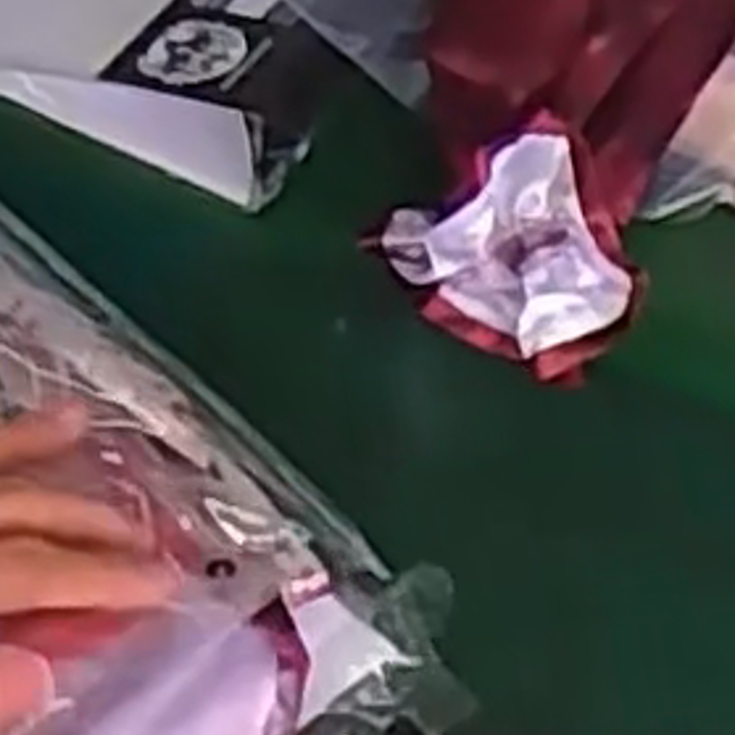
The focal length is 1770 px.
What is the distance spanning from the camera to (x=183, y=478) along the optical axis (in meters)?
0.582

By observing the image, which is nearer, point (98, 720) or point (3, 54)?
point (98, 720)

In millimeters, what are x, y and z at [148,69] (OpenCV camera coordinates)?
(-95, -130, 770)

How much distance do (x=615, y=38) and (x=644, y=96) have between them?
3.2 centimetres

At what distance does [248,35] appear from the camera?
0.788 m

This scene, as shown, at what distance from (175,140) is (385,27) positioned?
0.120 meters

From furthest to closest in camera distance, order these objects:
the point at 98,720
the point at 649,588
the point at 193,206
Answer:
the point at 193,206, the point at 649,588, the point at 98,720

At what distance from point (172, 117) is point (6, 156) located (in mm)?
96

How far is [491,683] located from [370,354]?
0.176 m

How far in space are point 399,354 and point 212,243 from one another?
0.108 m

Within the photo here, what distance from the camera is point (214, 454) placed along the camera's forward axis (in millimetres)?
596

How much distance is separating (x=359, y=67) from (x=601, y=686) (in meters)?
0.310

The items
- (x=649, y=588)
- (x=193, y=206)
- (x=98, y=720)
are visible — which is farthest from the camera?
(x=193, y=206)

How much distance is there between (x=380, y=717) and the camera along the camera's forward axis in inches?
22.95

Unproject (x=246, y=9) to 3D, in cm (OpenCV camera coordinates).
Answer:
(-5.4, -16.0, 79.1)

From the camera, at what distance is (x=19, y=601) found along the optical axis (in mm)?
499

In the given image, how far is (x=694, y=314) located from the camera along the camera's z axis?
0.754 metres

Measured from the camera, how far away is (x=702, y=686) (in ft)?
2.040

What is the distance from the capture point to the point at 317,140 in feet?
2.556

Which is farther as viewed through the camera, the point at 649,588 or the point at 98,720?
the point at 649,588

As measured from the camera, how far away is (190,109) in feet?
2.472

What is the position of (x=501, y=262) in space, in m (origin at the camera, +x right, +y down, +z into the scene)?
(0.054, -0.042, 0.719)
